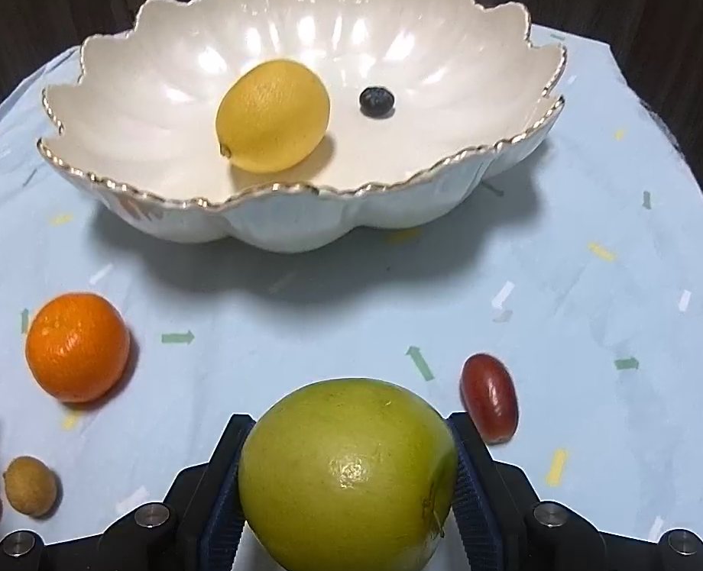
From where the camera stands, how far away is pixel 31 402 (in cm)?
16.7

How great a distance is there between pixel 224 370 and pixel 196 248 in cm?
6.9

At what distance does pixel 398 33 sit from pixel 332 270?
7.77 inches

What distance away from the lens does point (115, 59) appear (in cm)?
25.3

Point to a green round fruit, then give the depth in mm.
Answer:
(347,484), 78 mm

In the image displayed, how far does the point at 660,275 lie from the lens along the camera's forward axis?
0.641 feet

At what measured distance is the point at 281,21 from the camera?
310 mm

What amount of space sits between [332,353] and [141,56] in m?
0.24

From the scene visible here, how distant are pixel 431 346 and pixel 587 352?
6.7cm

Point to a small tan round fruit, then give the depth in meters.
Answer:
[31,484], 0.131 meters

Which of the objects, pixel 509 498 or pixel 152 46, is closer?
pixel 509 498

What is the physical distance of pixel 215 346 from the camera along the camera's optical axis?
0.609 feet

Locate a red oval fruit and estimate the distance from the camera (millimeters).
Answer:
(488,395), 156 millimeters

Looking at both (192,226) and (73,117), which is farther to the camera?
(73,117)

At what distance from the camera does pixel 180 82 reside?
28.8cm

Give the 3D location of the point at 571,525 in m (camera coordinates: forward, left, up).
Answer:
(0.067, -0.038, -0.041)

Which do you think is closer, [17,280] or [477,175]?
[477,175]

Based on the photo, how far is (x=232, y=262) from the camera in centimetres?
21.3

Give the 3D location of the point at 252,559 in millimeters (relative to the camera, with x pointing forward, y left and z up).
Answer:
(135, 33, -90)

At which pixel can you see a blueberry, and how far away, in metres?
[377,101], 0.261 metres

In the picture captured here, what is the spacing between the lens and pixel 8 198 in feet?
0.80
